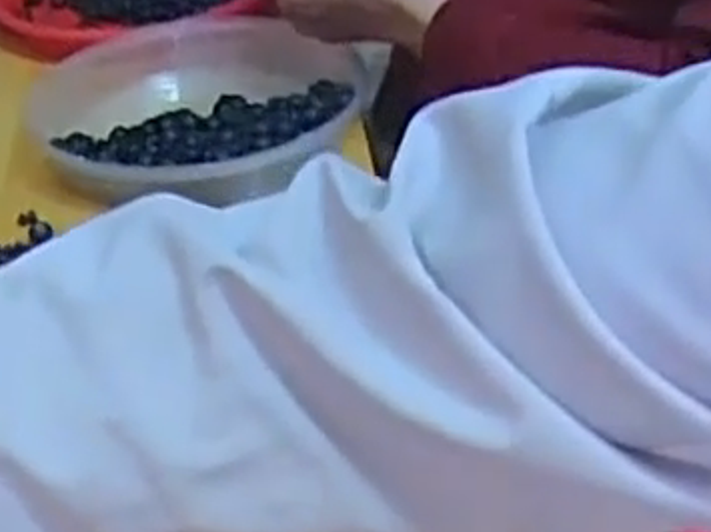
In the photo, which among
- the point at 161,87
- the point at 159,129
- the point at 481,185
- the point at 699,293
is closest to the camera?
the point at 699,293

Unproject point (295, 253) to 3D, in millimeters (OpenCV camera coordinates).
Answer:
(-14, -3, 294)

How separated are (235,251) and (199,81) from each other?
2.229 feet

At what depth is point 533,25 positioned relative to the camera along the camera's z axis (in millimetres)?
827

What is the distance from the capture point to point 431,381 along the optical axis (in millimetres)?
282

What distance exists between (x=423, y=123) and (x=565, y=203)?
0.184ft

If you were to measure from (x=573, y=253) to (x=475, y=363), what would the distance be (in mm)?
33

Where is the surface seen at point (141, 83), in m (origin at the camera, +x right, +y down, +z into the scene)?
(-0.165, -0.141, 0.952)

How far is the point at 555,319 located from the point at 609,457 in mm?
36

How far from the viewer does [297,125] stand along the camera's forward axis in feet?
2.741

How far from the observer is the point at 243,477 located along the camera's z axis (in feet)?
0.966

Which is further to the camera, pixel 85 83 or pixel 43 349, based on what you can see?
pixel 85 83

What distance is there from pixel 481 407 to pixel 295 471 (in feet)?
0.159

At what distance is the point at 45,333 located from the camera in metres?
0.297

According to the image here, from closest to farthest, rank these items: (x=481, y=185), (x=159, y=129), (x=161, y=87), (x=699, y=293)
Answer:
(x=699, y=293)
(x=481, y=185)
(x=159, y=129)
(x=161, y=87)

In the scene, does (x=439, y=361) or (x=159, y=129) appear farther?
(x=159, y=129)

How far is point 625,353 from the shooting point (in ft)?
0.871

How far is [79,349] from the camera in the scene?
29.4cm

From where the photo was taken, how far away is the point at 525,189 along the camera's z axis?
0.276 m

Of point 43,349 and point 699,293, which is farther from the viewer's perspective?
point 43,349

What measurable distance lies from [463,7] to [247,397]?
56.9 centimetres

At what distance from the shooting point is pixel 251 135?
831 millimetres

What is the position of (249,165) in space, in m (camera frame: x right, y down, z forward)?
(-0.066, -0.062, 0.770)
